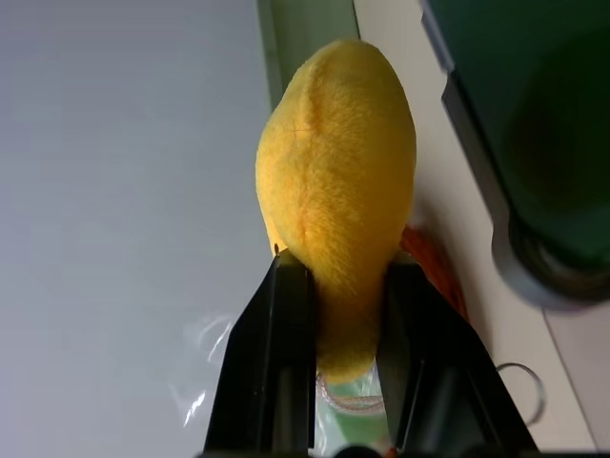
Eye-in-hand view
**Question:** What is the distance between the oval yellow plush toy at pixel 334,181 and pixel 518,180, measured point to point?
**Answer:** roughly 78 mm

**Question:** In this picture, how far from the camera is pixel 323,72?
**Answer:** roughly 83 mm

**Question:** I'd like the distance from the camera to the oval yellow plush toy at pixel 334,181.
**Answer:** roughly 74 mm

